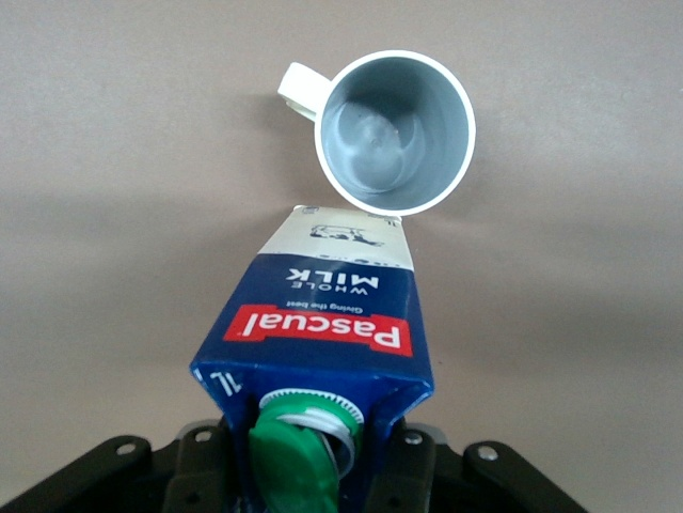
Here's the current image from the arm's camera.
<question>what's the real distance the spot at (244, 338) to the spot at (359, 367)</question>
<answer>3.5cm</answer>
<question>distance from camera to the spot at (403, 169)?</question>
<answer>30.4cm</answer>
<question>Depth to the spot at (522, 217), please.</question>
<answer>31.4cm</answer>
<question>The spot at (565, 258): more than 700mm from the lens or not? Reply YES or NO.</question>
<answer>NO</answer>
